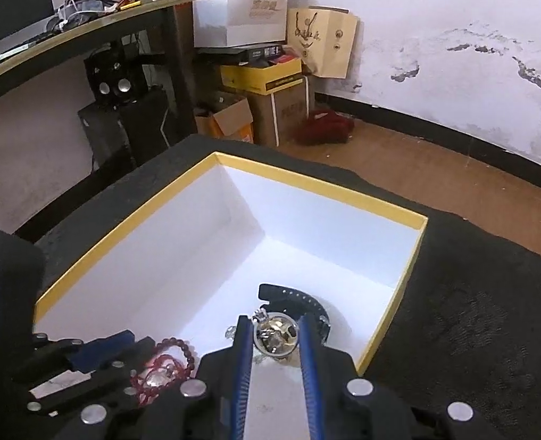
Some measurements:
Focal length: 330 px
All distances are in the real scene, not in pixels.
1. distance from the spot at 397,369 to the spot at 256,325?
13.8 centimeters
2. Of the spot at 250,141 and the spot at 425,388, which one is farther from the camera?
the spot at 250,141
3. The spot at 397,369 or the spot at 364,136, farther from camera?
the spot at 364,136
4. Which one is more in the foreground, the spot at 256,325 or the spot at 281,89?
the spot at 256,325
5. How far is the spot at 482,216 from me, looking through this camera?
103.9 centimeters
